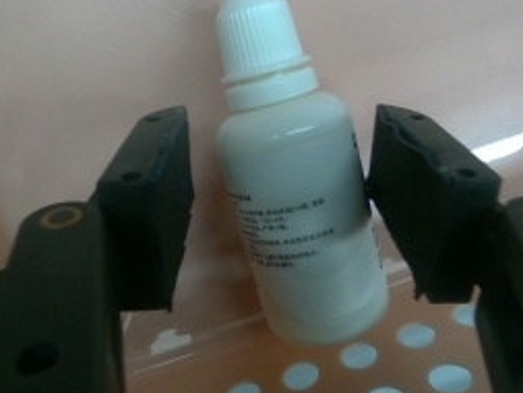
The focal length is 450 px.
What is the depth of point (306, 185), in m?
0.09
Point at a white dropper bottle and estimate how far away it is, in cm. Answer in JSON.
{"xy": [286, 137], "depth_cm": 9.0}
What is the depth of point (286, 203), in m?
0.09
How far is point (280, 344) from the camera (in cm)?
12.1
